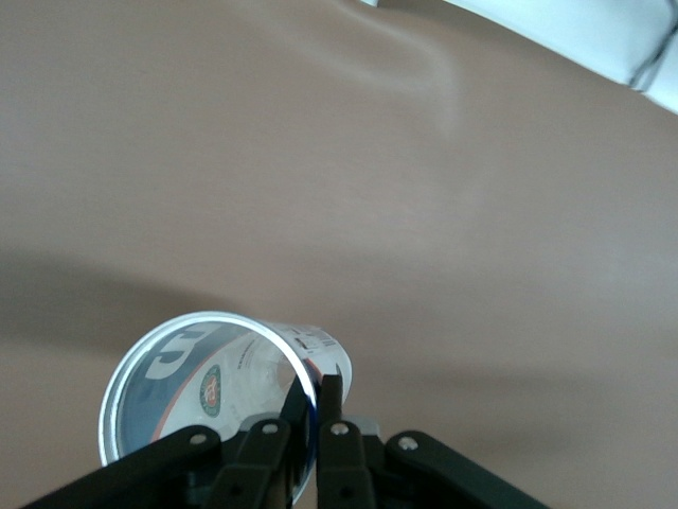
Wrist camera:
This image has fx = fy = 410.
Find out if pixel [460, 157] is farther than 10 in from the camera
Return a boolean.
true
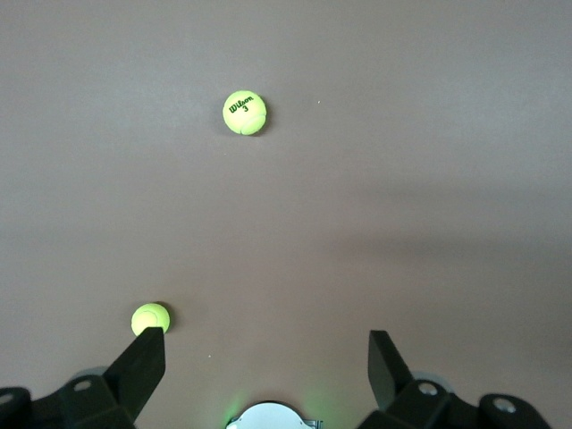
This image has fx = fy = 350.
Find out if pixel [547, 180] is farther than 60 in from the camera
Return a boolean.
false
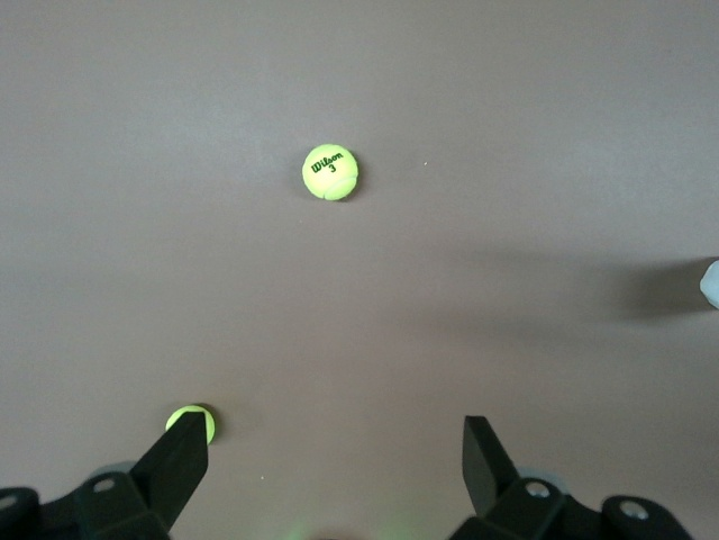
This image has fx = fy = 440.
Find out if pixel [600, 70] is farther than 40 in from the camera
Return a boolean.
false
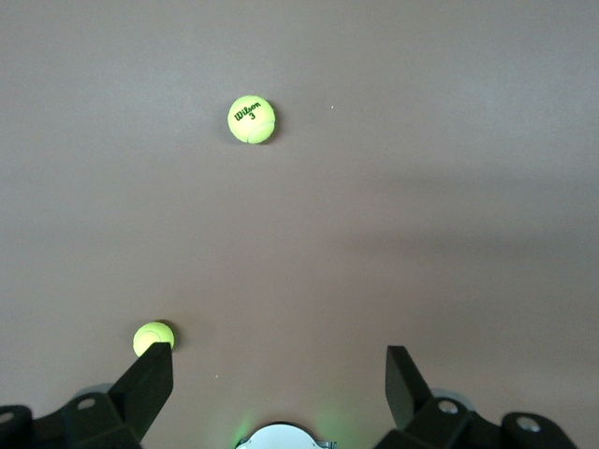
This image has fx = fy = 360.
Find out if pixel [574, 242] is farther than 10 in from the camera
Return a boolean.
true
